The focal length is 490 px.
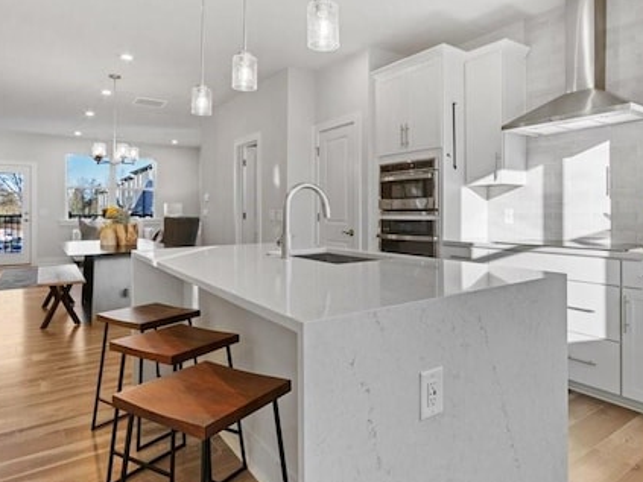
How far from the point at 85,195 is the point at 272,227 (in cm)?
661

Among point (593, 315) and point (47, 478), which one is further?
point (593, 315)

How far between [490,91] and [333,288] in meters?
2.80

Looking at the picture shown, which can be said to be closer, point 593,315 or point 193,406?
point 193,406

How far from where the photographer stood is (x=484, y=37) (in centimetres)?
404

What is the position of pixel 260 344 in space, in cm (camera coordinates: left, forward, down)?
(25, 216, 44)

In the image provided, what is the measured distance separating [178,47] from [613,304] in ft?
14.2

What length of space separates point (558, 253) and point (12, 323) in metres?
4.95

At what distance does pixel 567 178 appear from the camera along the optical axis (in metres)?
3.43

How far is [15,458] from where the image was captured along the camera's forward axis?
2.38 metres

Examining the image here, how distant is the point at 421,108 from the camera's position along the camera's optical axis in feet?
12.8

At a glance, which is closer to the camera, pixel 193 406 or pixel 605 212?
pixel 193 406

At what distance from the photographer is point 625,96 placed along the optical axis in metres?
3.06

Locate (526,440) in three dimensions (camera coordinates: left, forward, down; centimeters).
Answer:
(-68, 158, 65)

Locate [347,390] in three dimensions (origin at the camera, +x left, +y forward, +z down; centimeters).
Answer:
(-6, 114, 34)

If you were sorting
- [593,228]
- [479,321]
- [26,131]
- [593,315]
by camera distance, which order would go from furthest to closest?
1. [26,131]
2. [593,228]
3. [593,315]
4. [479,321]

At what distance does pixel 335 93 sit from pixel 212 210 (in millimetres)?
3575

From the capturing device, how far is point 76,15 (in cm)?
402

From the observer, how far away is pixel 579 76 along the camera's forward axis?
3.12 m

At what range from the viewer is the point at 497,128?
359 cm

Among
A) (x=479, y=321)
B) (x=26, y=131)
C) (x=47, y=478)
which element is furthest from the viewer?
(x=26, y=131)

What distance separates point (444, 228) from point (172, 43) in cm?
308

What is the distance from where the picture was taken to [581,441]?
7.52 feet
